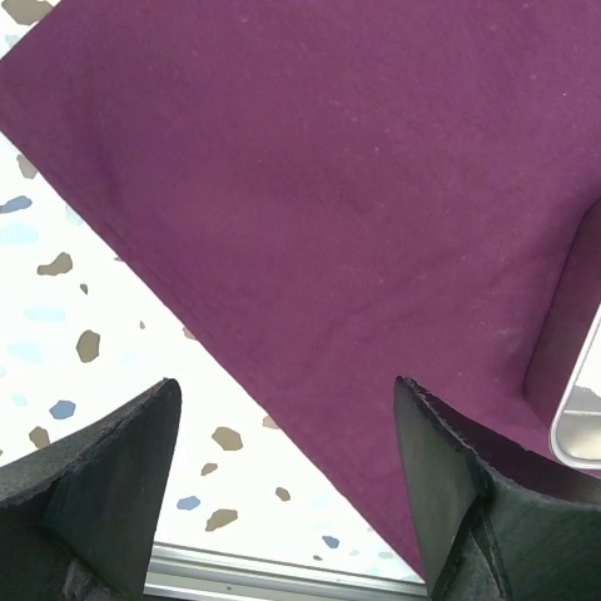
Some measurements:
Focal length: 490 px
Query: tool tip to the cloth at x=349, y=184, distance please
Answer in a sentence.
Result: The distance from the fingertips to the cloth is 0.130 m.
